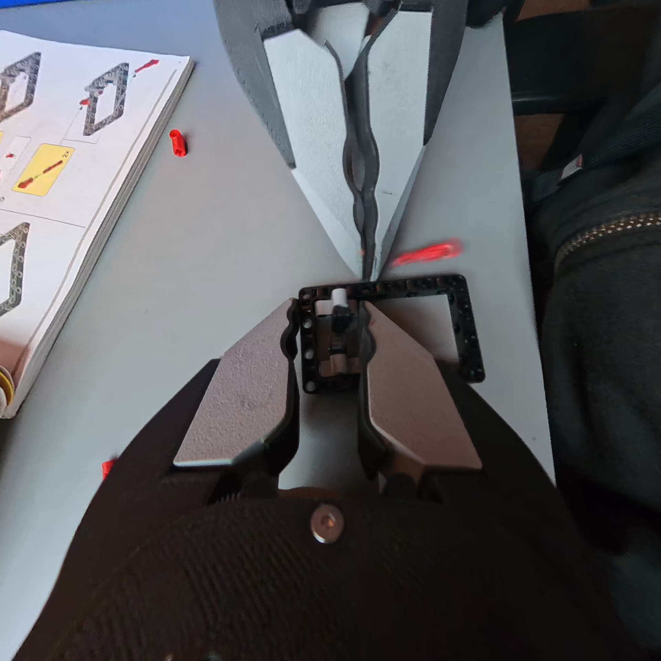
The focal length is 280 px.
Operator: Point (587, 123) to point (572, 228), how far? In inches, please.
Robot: Roughly 8.9in
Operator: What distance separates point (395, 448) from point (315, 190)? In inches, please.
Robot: Roughly 4.3in
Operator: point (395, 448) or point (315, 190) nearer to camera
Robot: Point (395, 448)
